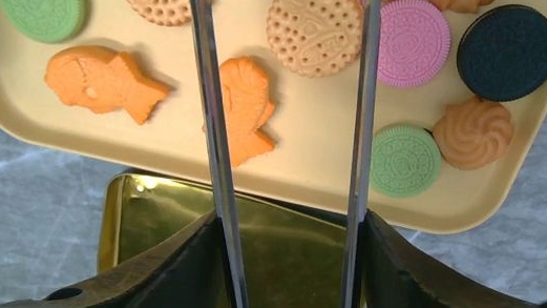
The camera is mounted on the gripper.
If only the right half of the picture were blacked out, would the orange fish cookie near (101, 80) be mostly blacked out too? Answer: no
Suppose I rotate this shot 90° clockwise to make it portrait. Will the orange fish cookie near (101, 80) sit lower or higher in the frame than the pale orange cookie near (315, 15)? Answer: higher
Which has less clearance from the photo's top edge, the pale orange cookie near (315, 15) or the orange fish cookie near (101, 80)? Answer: the pale orange cookie
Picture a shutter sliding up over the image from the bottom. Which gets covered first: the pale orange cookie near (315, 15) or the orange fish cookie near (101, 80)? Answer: the orange fish cookie
